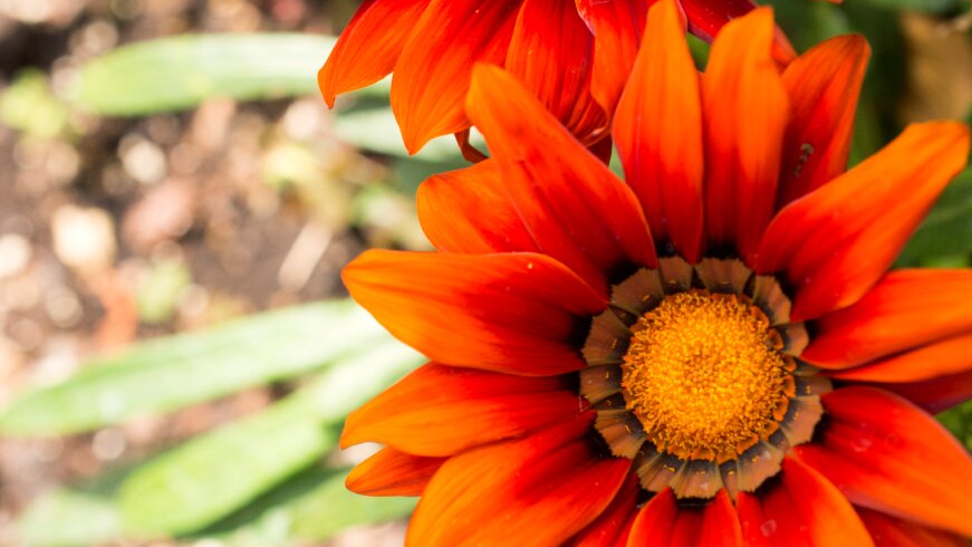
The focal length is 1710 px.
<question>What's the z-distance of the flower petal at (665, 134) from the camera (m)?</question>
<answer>0.17</answer>
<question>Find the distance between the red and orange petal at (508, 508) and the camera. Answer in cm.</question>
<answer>17</answer>
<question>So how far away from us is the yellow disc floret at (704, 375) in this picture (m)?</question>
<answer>0.18</answer>
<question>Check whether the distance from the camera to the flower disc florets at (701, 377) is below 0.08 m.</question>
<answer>no</answer>
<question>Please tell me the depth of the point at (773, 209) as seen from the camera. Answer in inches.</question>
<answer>7</answer>
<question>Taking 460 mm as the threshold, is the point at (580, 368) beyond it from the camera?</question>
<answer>no</answer>
